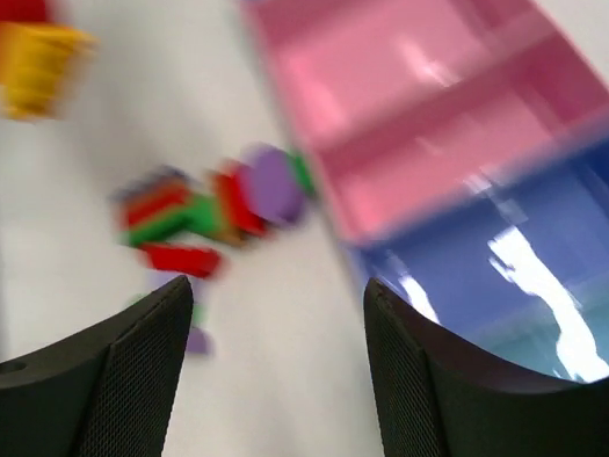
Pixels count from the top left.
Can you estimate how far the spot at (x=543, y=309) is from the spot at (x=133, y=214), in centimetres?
Estimated: 32.8 centimetres.
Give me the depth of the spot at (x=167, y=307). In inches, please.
The depth is 4.8 inches.
